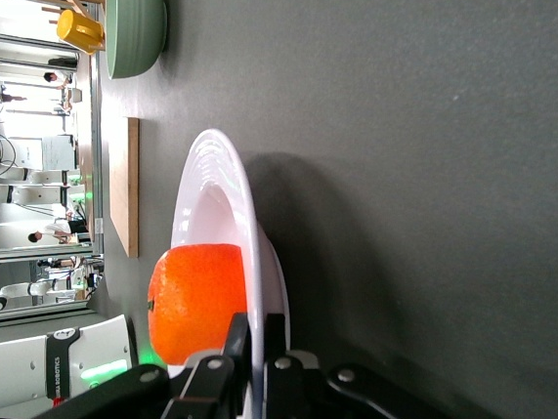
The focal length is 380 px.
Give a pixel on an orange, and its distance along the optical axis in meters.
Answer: (197, 299), 0.174 meters
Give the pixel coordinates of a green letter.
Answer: I can't tell, because I don't see any green letter.
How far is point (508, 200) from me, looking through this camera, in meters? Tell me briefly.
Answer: 0.105 meters from the camera.
